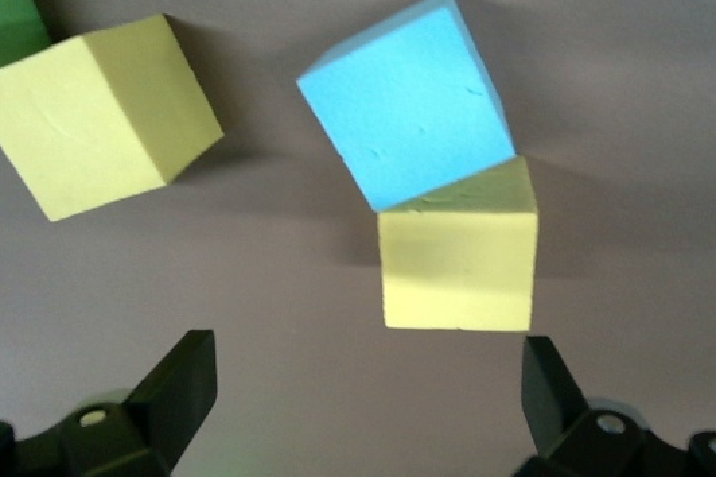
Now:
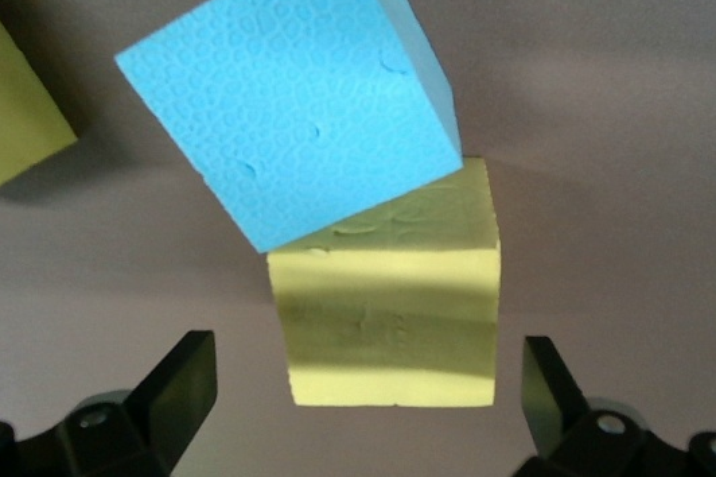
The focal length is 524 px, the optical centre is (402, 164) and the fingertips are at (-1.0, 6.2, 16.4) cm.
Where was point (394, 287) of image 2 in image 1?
[463, 238]
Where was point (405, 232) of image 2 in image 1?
[471, 202]
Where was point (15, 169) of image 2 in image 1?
[194, 154]
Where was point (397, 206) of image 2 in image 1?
[464, 186]
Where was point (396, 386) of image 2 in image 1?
[460, 313]
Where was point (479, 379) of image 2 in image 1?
[519, 310]
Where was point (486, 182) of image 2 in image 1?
[526, 172]
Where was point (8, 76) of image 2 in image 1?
[187, 89]
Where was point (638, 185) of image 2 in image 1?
[641, 178]
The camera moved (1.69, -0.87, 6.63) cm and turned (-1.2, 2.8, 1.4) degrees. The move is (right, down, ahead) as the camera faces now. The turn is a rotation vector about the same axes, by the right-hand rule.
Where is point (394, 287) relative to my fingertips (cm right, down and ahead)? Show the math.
In image 1: (463, 238)
Lens distortion: small
With the camera's turn undone = (463, 238) rotated by (1.2, -2.8, -1.4) degrees = (439, 225)
Parallax in y = 225 - 287 = -62 px
Pixels from centre = 225 - 164 = 61 px
Depth = (focal length · move down - pixels from centre · move ahead) / parallax = (524 · (-0.87) - 61 · 6.63) / (-62) = (-455.88 - 404.43) / (-62) = -860.31 / (-62) = 13.9 cm
Right of the camera = (x - centre x) · depth / focal length = (394 - 402) · 13.9 / 524 = -0.2 cm
Down from the camera = (y - centre y) · depth / focal length = (287 - 164) · 13.9 / 524 = 3.3 cm
From the fingertips = (right, down, depth) - fingertips = (-0.2, 3.3, 13.9) - (-1.0, 6.2, 16.4) = (0.8, -2.9, -2.5) cm
Between the fingers? no
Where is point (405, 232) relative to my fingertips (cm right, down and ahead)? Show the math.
In image 1: (471, 202)
Lens distortion: small
With the camera's turn undone = (471, 202) rotated by (1.2, -2.8, -1.4) degrees = (446, 189)
Parallax in y = 189 - 232 = -43 px
Pixels from centre = 189 - 164 = 25 px
Depth = (focal length · move down - pixels from centre · move ahead) / parallax = (524 · (-0.87) - 25 · 6.63) / (-43) = (-455.88 - 165.75) / (-43) = -621.63 / (-43) = 14.5 cm
Right of the camera = (x - centre x) · depth / focal length = (405 - 402) · 14.5 / 524 = 0.1 cm
Down from the camera = (y - centre y) · depth / focal length = (232 - 164) · 14.5 / 524 = 1.9 cm
From the fingertips = (right, down, depth) - fingertips = (0.1, 1.9, 14.5) - (-1.0, 6.2, 16.4) = (1.1, -4.3, -1.9) cm
Between the fingers? no
